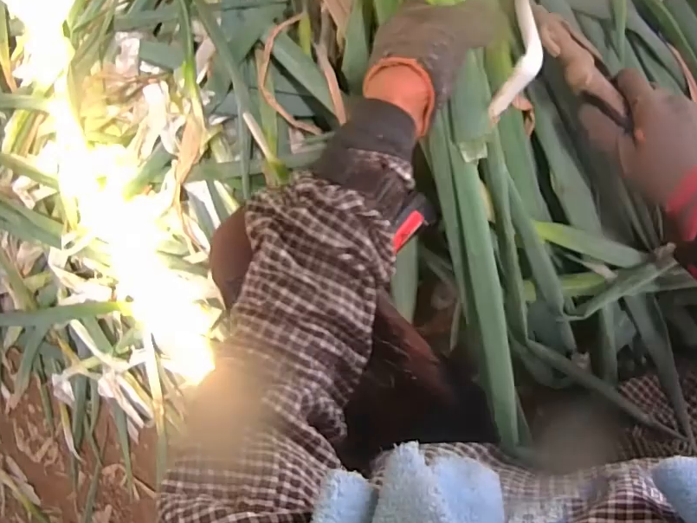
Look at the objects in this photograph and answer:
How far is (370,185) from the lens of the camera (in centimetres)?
33.5

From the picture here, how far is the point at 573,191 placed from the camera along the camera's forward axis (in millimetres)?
422

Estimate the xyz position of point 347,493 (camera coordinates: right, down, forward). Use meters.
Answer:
(-0.005, 0.107, 0.229)

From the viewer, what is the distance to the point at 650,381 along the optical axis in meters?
0.443

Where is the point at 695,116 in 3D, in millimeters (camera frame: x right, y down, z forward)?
(256, -102, 323)

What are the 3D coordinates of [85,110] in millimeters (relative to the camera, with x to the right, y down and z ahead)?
(-395, -195, 687)

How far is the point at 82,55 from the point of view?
2.194 ft

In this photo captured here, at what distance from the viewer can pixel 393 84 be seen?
1.080ft

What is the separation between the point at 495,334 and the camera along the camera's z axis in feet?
1.165

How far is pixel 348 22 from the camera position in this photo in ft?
1.708

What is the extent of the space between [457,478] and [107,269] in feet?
2.397

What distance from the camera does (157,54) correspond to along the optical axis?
0.708m

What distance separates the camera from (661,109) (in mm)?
323
